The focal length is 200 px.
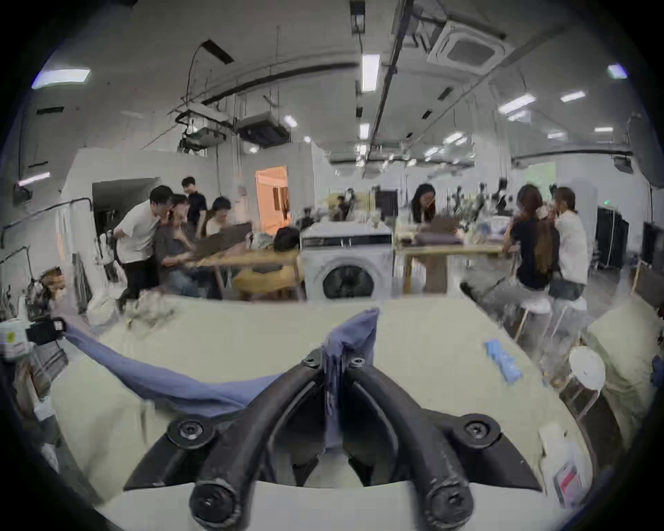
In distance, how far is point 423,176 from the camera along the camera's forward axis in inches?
264.38

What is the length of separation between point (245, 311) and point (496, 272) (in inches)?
131.84

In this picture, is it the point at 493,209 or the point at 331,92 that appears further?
the point at 331,92

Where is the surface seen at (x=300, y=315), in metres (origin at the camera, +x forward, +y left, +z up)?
(0.856, 0.140, -0.220)

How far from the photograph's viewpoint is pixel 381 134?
249.74 inches

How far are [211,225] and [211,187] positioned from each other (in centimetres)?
432.7

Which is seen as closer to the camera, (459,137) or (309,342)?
(309,342)

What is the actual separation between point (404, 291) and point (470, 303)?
53.5 cm

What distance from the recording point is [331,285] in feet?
4.367

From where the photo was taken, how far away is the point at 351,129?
6.157 meters

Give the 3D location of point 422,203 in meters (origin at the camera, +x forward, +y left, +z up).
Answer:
(1.713, -0.874, 0.603)

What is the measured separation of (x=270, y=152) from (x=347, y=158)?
292.0 centimetres

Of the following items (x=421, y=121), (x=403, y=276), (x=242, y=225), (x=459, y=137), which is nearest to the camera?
(x=403, y=276)

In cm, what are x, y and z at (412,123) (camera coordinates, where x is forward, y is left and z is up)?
(598.5, -317.5, 560.5)

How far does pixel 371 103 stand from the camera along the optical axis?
5470mm

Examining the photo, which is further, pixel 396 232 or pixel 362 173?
pixel 362 173

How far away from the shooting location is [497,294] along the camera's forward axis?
3.551ft

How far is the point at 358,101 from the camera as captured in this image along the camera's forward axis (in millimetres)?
5551

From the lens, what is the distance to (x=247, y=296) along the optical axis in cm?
150.8

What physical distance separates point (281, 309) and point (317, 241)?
500mm

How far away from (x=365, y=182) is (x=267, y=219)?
12.776ft

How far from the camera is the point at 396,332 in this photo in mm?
670

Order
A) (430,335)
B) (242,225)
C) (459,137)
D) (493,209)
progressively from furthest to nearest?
1. (459,137)
2. (493,209)
3. (242,225)
4. (430,335)
